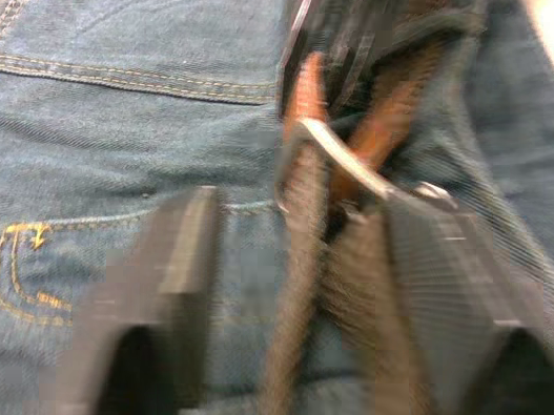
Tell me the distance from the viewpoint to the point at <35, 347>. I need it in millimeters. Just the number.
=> 130
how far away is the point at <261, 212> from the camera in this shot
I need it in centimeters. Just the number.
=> 14.5
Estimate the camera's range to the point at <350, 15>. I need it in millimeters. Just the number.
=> 123
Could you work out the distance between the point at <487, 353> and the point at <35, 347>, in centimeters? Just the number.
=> 13.0
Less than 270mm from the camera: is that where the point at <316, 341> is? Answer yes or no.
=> Yes.
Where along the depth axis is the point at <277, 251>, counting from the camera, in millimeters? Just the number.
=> 138
